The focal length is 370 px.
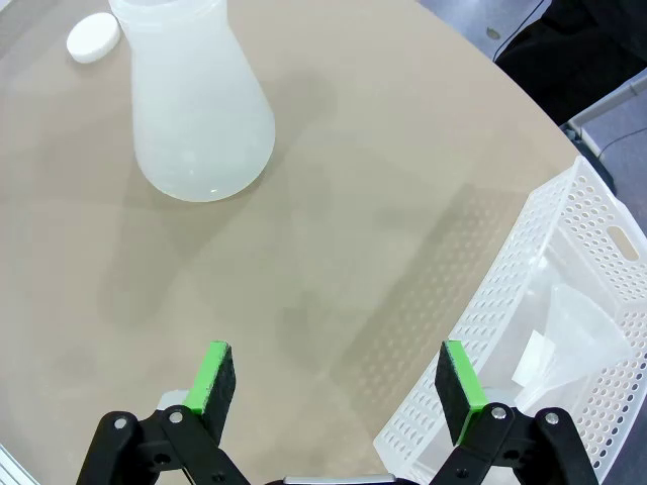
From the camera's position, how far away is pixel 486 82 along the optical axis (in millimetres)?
330

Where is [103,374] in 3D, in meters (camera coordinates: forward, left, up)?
(0.229, 0.166, -0.094)

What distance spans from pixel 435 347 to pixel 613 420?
212 mm

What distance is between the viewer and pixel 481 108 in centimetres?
32.2

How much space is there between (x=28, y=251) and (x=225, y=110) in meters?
0.208

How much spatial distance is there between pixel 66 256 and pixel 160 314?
92 mm

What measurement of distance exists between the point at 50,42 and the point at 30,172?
14.5 cm

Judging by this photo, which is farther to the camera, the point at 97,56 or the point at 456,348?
the point at 97,56

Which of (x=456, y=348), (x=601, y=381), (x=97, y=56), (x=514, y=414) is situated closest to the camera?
(x=514, y=414)

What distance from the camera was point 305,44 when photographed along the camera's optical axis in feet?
0.965

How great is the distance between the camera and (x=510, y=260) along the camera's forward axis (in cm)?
26.8

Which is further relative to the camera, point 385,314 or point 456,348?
point 385,314

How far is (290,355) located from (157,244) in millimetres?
127

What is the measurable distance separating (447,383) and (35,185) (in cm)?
32.4

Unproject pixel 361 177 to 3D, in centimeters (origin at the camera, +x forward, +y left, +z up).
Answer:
(28.6, -2.9, 5.7)

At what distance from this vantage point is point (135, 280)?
24.4 cm

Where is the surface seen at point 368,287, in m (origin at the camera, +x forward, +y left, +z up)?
(0.275, -0.033, -0.029)

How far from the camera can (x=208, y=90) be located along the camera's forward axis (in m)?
0.158

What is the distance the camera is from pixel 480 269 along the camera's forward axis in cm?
29.5

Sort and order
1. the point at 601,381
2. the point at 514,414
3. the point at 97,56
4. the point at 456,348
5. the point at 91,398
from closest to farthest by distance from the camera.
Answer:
the point at 514,414 < the point at 456,348 < the point at 91,398 < the point at 97,56 < the point at 601,381

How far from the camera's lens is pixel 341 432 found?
0.255 metres

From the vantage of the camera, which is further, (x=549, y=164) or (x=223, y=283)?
(x=549, y=164)

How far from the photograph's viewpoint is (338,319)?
267mm
